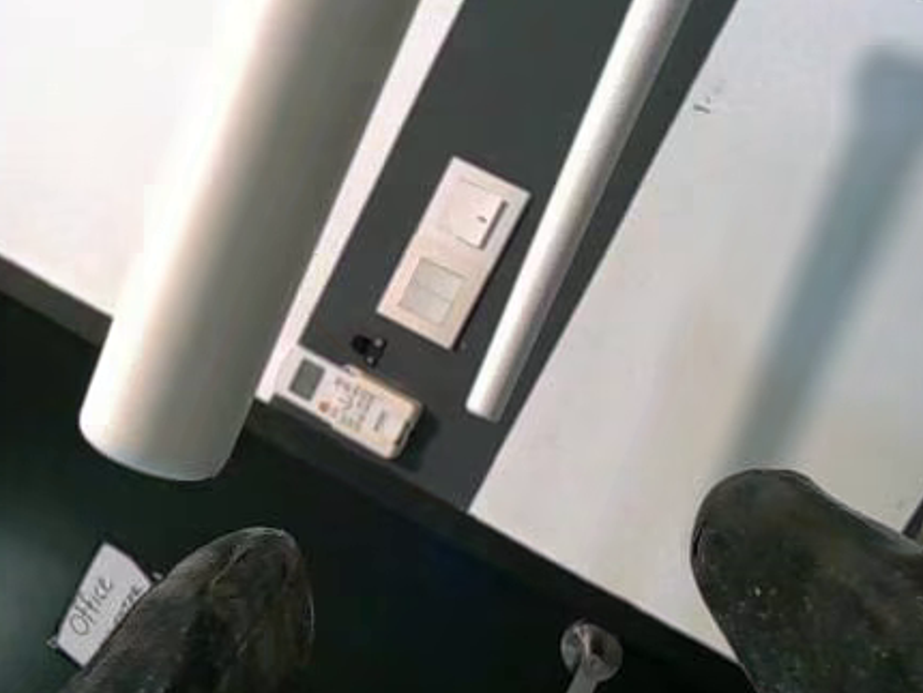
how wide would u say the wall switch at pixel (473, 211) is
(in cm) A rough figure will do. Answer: 8 centimeters
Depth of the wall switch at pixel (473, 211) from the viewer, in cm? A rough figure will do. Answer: 77 centimeters
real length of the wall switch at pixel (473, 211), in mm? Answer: 151 millimeters
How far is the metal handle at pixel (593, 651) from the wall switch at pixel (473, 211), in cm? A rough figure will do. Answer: 44 centimeters
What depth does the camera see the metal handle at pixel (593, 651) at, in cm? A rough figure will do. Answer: 85 centimeters
